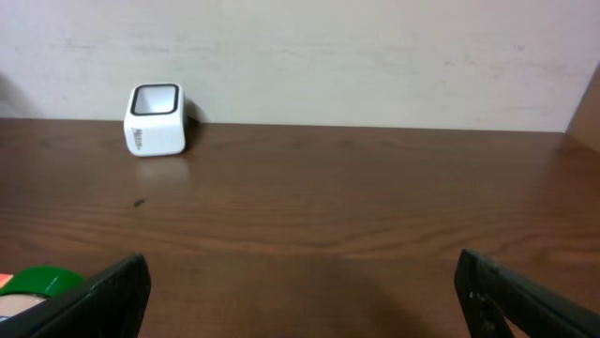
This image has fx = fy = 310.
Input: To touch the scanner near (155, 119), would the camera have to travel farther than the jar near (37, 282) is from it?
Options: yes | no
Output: yes
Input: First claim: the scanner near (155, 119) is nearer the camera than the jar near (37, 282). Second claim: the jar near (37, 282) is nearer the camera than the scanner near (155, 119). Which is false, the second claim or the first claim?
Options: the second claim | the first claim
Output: the first claim
